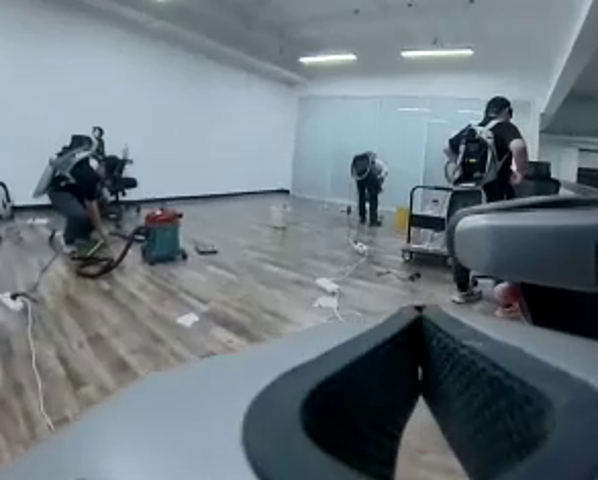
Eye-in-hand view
the spot at pixel <309, 9> distance to camera (metres): 4.5
the spot at pixel <431, 80> depth (from camera) (metres): 4.9
the spot at pixel <125, 217> z distance from camera (metres): 4.4
sensor-to-spot at pixel <266, 254> distance (metres): 3.4
the spot at pixel <372, 37> distance from lens (metres): 5.2
depth reading for the spot at pixel <190, 340> (metres): 1.9
the spot at pixel <341, 105> z-depth (metres): 6.2
